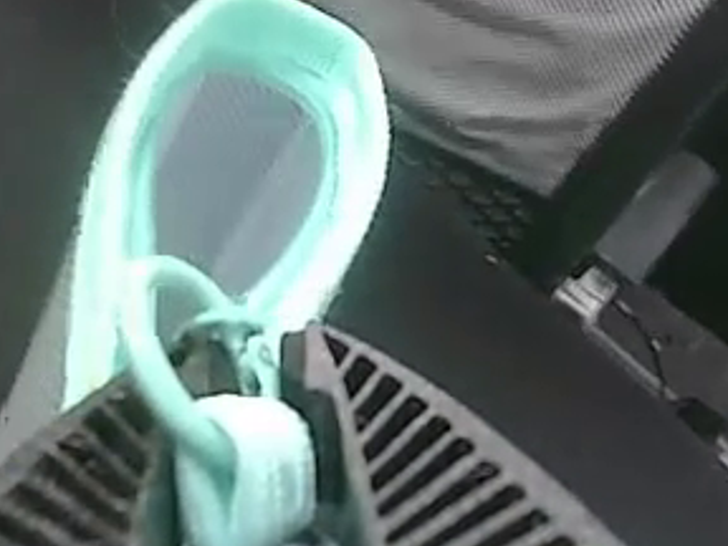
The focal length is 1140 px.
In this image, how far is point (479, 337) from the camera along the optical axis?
51.2 centimetres

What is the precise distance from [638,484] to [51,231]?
26.4 centimetres

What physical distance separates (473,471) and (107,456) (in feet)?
0.115

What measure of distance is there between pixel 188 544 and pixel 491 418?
1.232ft

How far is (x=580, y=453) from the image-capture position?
490 mm

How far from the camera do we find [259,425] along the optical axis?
0.116 meters

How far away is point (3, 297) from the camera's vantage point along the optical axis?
1.380 feet

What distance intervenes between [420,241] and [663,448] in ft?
0.468

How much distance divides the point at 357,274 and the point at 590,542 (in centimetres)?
41.4

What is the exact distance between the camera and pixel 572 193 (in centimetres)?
76.0

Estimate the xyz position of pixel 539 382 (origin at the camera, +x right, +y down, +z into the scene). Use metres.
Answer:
(0.077, 0.048, 0.509)

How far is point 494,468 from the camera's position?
10.5cm

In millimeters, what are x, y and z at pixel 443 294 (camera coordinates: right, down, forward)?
(36, 10, 522)

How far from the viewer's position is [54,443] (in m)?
0.111

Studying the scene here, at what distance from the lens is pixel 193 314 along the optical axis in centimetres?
14.3

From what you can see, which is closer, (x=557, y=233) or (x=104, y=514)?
(x=104, y=514)

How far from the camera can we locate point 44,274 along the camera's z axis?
1.431 ft

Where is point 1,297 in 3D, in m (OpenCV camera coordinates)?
(-0.133, 0.009, 0.420)

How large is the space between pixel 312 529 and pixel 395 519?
0.020m
